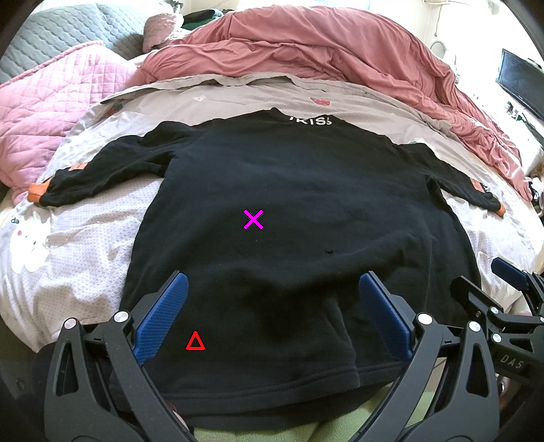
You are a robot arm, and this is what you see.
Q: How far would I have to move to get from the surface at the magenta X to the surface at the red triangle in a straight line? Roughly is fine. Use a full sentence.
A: Measured in 3D, the distance from the surface at the magenta X to the surface at the red triangle is 122mm.
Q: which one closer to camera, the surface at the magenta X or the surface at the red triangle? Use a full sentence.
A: Between the surface at the magenta X and the surface at the red triangle, the one that comes first in depth is the surface at the red triangle.
